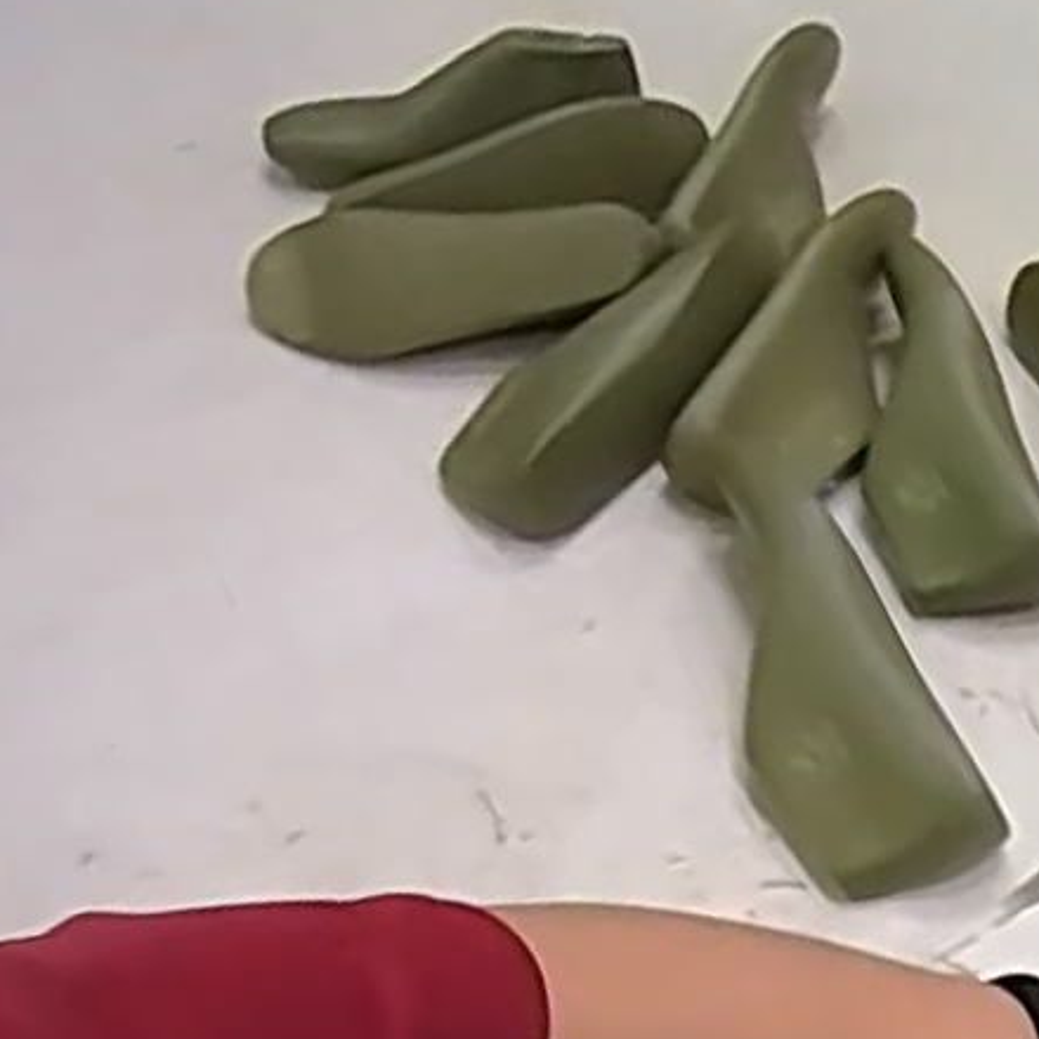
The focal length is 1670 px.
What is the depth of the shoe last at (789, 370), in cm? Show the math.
Opposite edges: (914, 205), (693, 501)
Actual size ≈ 18.8 cm
Apparent size = √((914 - 693)² + (501 - 205)²) = 369 px
Distance from the camera = focal length · actual size / apparent size = 1670 · 18.8 / 369 = 85.1 cm
